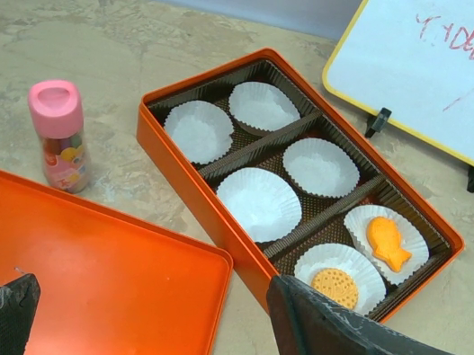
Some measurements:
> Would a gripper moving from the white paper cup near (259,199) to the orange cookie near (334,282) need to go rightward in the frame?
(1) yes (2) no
(1) yes
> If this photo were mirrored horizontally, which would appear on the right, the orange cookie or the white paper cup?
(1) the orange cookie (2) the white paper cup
(2) the white paper cup
